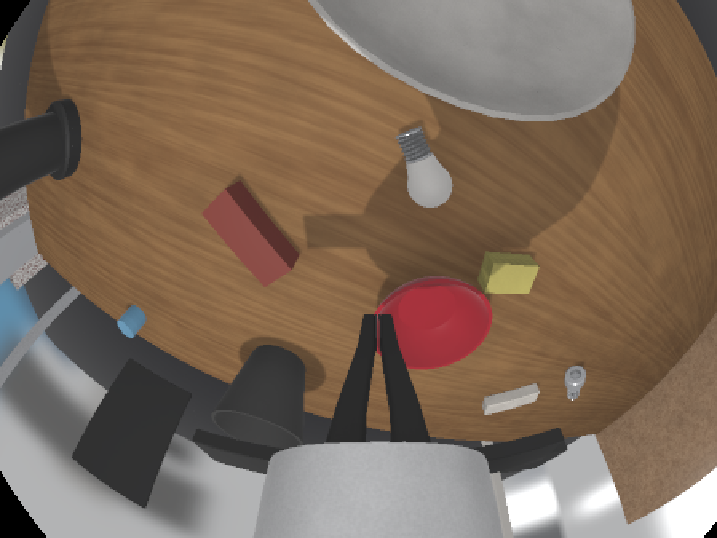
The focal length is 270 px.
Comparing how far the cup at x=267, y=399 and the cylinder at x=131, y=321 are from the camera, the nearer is the cup.
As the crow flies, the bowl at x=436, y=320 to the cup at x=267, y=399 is 0.158 m.
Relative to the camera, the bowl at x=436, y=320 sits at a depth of 0.219 m.
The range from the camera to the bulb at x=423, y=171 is 0.138 m.
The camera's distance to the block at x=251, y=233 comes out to 0.167 m.
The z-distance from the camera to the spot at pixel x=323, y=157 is 0.160 m.
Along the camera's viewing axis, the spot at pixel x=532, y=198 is 0.161 m out.
